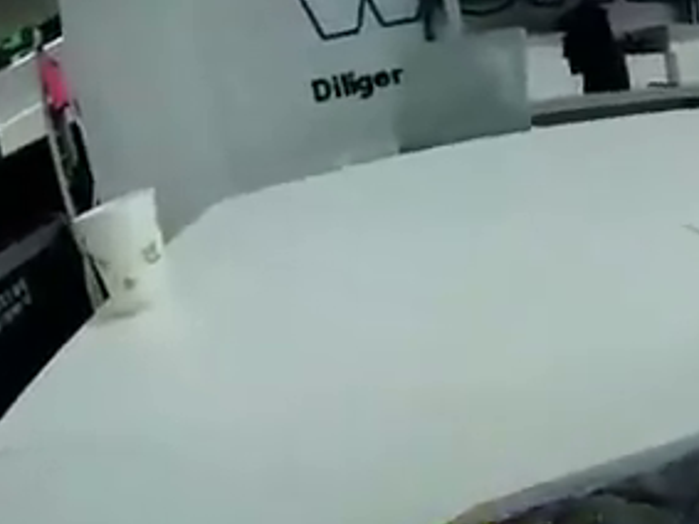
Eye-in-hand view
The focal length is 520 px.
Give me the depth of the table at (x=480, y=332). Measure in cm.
21.4 centimetres
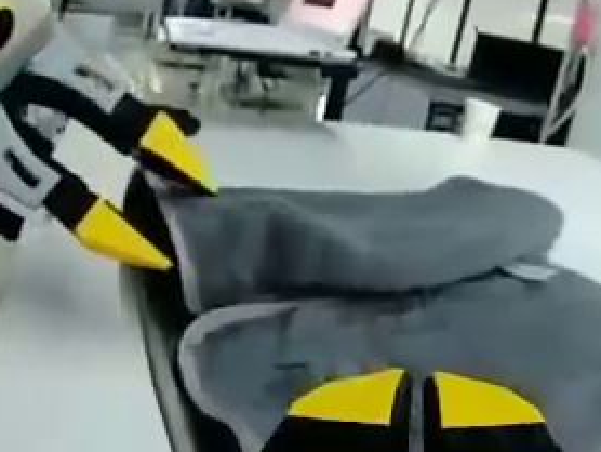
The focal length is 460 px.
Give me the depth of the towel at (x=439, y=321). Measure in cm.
26.2 centimetres
